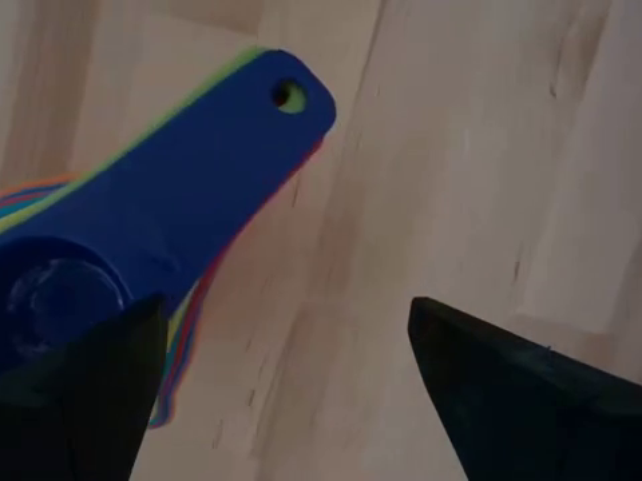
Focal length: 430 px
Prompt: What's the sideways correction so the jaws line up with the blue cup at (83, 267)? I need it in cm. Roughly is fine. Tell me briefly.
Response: Roughly 6 cm to the left.

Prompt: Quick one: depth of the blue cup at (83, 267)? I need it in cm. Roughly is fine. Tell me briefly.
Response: Close to 13 cm.

